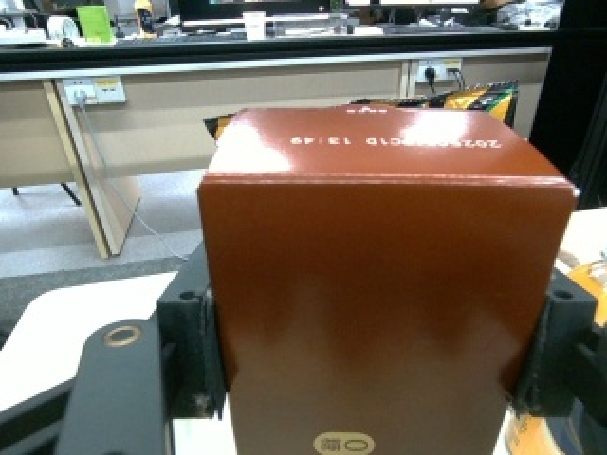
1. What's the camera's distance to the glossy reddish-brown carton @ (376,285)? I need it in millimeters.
69
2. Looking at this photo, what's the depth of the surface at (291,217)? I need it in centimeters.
6.3
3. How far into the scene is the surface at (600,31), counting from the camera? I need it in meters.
1.038
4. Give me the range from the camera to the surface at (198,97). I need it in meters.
1.416
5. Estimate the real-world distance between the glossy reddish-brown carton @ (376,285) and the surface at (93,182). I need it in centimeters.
160.2
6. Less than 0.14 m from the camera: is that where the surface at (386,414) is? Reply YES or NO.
YES
